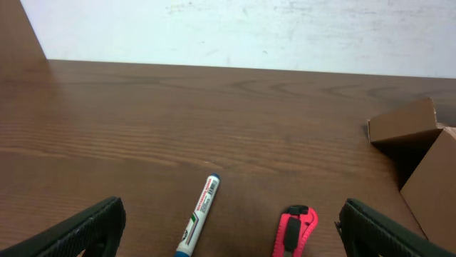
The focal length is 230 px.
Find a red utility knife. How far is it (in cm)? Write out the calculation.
Location: (298, 218)
Edges: (278, 228), (309, 236)
Apparent span = √((309 - 278)² + (236 - 228)²) = 32 px
Physical span ≈ 3.2 cm
Distance = focal length × physical span / apparent span = 230 × 3.2 / 32 = 23.0 cm
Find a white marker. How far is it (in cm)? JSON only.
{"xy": [198, 217], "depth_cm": 23.9}
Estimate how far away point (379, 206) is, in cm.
26.9
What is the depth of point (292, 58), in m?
0.558
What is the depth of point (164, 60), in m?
0.596
